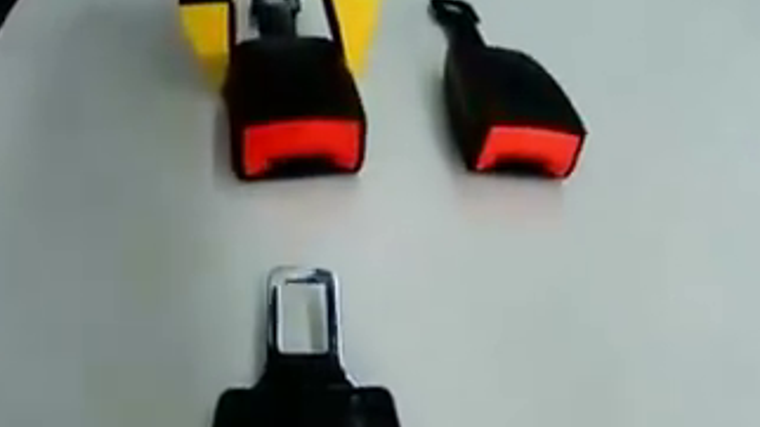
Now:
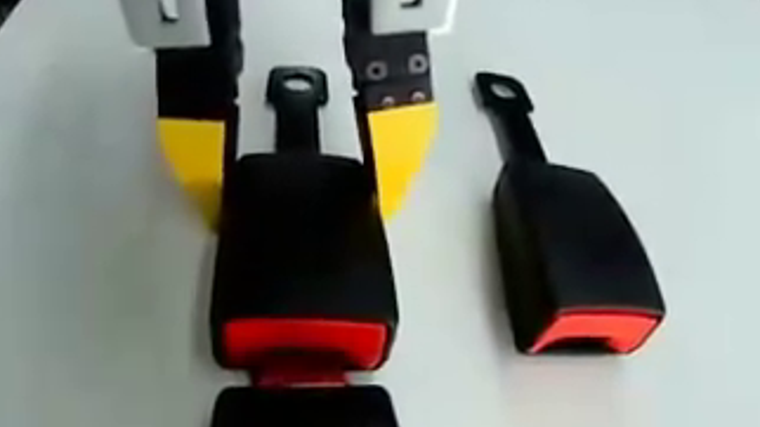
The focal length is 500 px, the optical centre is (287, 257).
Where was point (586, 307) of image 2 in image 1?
[517, 127]
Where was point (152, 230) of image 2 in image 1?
[169, 108]
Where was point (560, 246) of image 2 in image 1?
[492, 88]
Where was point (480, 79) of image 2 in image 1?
[434, 1]
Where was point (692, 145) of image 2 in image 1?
[633, 52]
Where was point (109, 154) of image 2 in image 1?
[130, 64]
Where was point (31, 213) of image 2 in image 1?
[67, 108]
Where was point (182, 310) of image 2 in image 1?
[196, 155]
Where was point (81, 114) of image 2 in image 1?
[104, 41]
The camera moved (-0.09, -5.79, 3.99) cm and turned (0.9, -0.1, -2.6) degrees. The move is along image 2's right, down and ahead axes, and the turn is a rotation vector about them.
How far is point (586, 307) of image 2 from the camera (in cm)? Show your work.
Same point in image 1: (517, 127)
Lens distortion: too large to triangulate
Depth by eye: about 12.9 cm
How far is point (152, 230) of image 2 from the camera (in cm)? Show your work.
Same point in image 1: (169, 108)
Lens distortion: too large to triangulate
Depth by eye: about 18.0 cm
